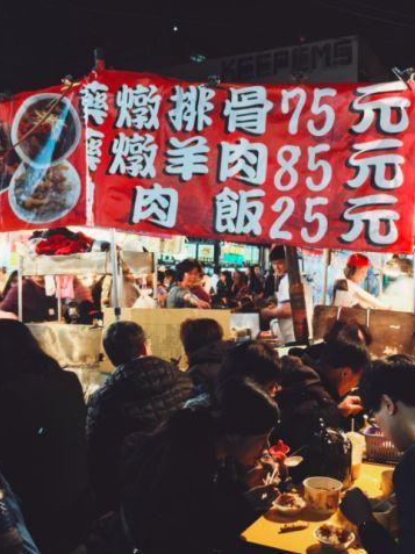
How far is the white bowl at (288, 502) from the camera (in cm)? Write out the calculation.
Endpoints: (272, 504), (305, 504)
Physical size ≈ 20.4 cm
Apparent size = 305 - 272 = 33 px
Focal length ≈ 510 px
Depth = focal length * physical size / apparent size = 510 * 20.4 / 33 = 315.3 cm
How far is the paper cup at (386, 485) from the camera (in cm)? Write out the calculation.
Endpoints: (386, 469), (386, 498)
Physical size ≈ 18.9 cm
Apparent size = 498 - 469 = 29 px
Depth = focal length * physical size / apparent size = 510 * 18.9 / 29 = 332.4 cm
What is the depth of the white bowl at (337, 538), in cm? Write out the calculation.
Endpoints: (315, 536), (355, 536)
Physical size ≈ 21.3 cm
Apparent size = 355 - 315 = 40 px
Depth = focal length * physical size / apparent size = 510 * 21.3 / 40 = 271.6 cm
